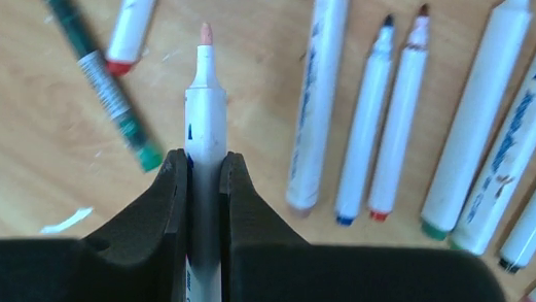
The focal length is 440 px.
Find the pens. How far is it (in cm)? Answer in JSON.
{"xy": [401, 119], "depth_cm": 17.3}
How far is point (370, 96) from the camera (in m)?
0.174
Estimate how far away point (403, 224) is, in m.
0.188
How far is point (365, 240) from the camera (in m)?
0.194
